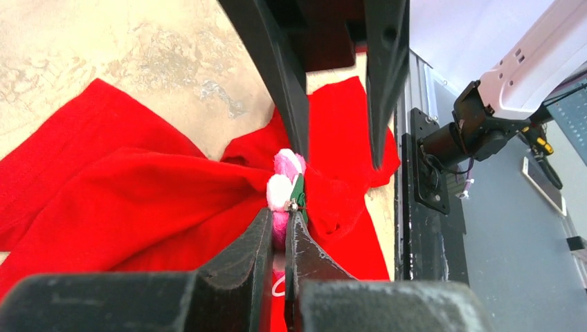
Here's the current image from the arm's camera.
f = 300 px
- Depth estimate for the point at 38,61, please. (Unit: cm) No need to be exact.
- Somewhere near 25 cm.
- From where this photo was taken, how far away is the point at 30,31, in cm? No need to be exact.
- About 25 cm from the camera.
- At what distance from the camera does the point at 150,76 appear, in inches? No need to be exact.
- 12 in from the camera.
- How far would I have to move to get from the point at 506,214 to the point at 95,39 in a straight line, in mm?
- ~698 mm
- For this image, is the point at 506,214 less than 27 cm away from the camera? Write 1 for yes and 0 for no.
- 0
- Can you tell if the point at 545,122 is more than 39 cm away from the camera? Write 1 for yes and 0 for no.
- 1
